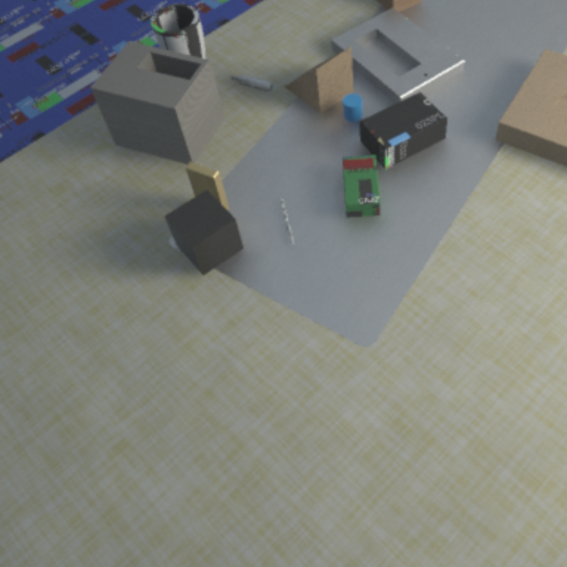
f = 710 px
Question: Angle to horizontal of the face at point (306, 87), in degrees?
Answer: 90 deg

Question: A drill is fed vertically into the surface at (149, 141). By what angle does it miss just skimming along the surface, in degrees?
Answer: 0 deg

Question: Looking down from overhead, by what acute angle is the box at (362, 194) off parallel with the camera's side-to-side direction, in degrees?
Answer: 90 deg

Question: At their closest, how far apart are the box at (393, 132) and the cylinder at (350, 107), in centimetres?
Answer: 3 cm

